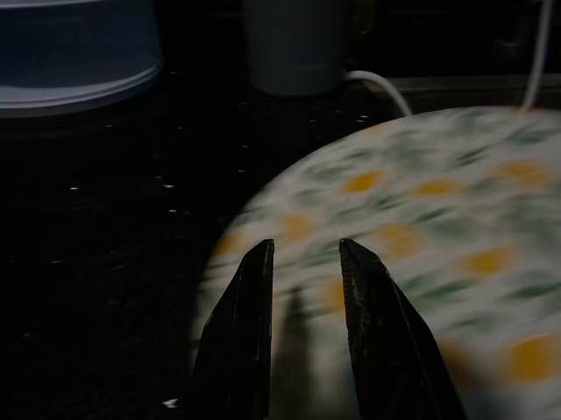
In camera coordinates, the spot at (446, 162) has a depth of 19.4 cm.
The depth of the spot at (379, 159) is 19.7 cm.
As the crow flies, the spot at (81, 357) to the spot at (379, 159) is 17.7 cm.
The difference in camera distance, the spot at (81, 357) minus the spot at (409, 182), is -3.3 cm.
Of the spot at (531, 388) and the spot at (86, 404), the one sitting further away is the spot at (86, 404).
